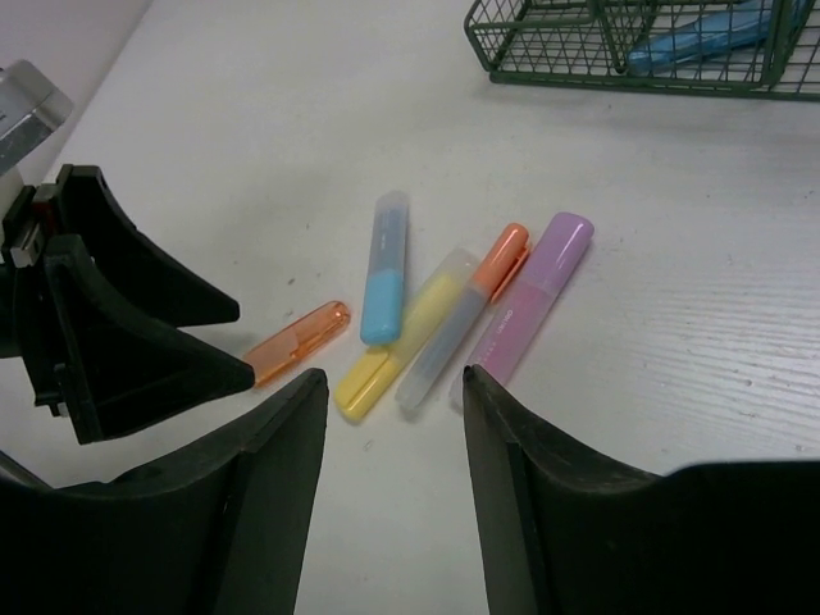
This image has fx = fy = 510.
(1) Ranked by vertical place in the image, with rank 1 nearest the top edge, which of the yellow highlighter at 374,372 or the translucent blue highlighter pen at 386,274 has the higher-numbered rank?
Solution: the yellow highlighter
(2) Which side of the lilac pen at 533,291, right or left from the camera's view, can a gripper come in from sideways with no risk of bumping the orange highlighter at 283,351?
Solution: right
